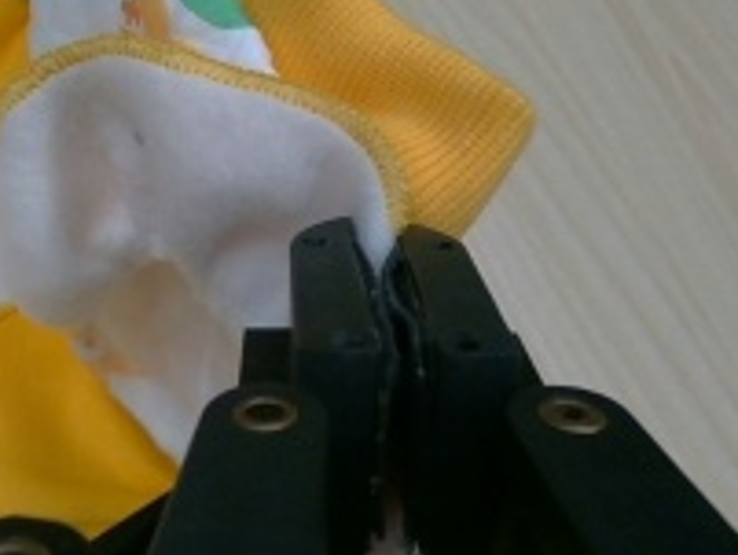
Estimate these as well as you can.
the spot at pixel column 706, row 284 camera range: 27.9 centimeters
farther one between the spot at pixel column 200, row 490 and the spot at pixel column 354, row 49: the spot at pixel column 354, row 49
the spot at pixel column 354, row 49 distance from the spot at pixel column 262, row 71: 1.3 centimeters
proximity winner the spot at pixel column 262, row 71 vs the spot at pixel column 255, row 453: the spot at pixel column 255, row 453
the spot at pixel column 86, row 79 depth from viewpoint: 9.0 centimeters
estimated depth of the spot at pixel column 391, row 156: 9.7 centimeters
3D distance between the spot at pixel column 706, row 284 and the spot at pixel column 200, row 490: 25.2 centimeters
